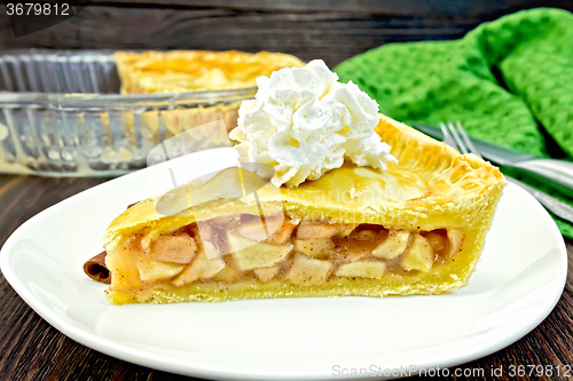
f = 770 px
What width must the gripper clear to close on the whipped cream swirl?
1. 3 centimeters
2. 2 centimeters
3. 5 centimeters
3
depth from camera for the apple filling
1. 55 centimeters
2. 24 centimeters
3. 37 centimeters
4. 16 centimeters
2
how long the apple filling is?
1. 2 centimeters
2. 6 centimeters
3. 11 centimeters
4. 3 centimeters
3
